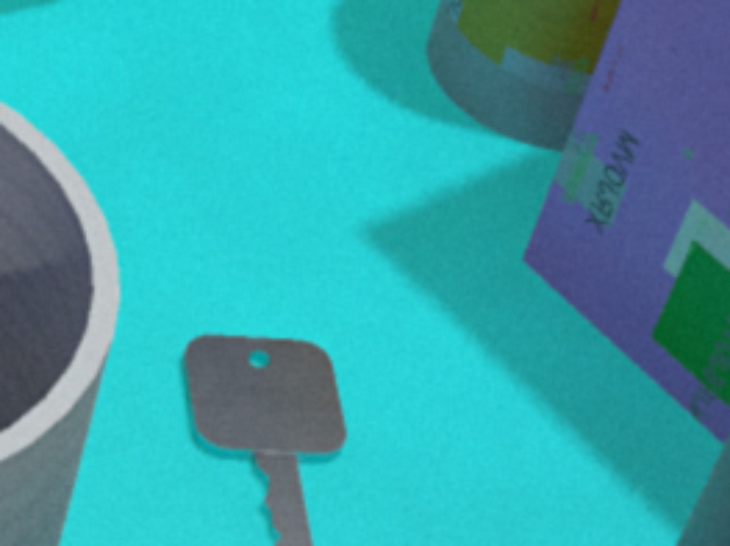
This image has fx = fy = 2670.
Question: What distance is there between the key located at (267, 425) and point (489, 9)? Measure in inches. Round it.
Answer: ~4 inches

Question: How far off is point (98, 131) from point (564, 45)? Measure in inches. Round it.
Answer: ~4 inches

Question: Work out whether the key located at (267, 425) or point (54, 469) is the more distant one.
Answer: The key located at (267, 425)

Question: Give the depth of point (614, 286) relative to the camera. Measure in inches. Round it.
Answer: ~19 inches

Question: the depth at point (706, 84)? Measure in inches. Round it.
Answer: ~18 inches

